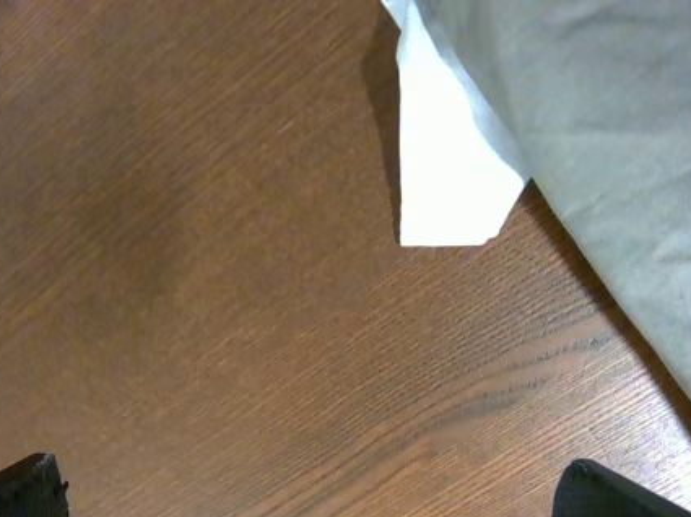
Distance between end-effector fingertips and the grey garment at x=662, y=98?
Roughly 20.9 cm.
